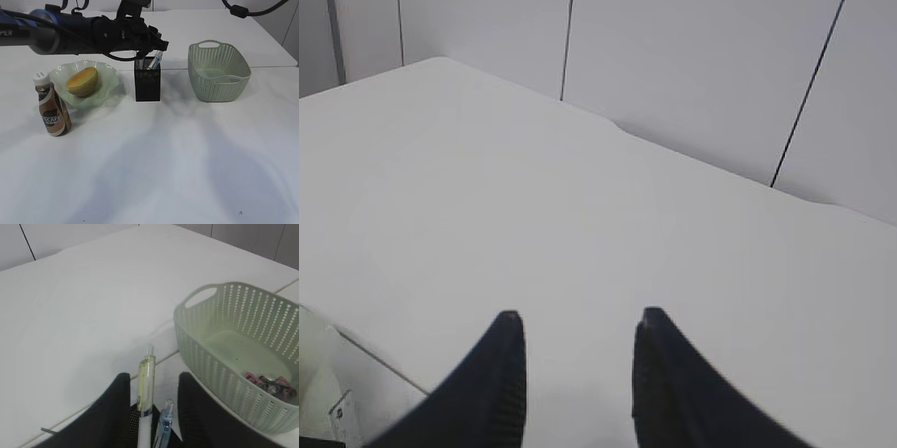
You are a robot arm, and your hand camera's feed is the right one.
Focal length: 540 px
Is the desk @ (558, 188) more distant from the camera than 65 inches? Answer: no
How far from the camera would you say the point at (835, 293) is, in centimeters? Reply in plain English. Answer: Seen from the camera, the point at (835, 293) lies at a depth of 66.9 centimeters.
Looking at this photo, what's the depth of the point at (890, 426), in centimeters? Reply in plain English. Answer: The distance between the lens and the point at (890, 426) is 52.3 centimeters.
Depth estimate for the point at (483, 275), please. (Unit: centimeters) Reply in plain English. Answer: The range from the camera to the point at (483, 275) is 60.5 centimeters.
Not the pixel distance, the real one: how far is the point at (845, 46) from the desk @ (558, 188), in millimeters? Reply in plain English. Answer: Measured point to point, the point at (845, 46) and the desk @ (558, 188) are 426 millimeters apart.
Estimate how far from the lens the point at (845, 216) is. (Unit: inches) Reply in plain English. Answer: The distance from the camera to the point at (845, 216) is 32.3 inches.
